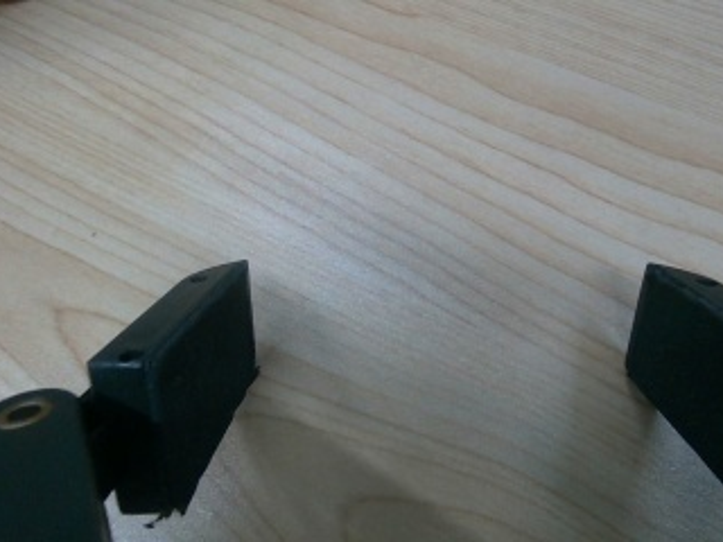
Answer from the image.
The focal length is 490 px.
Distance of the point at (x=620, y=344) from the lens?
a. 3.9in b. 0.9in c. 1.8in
a.
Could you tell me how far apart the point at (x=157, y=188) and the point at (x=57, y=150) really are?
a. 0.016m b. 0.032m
b.
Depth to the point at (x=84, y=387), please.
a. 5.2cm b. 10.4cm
b.
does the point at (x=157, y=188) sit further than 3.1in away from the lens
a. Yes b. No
a.
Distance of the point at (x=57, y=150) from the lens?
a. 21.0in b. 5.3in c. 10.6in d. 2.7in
b.
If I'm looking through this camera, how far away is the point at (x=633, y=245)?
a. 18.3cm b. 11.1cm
b.
